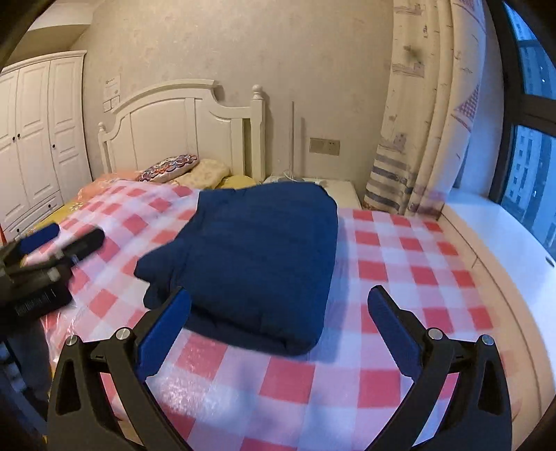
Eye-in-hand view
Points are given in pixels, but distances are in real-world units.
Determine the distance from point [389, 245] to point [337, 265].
about 0.154 m
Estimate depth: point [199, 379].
about 0.203 m
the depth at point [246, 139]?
about 1.197 m
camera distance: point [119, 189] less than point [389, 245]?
no
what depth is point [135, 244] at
about 0.433 m
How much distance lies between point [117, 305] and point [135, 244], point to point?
about 0.190 m
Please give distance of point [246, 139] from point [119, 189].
about 0.812 m
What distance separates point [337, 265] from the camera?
about 0.388 m
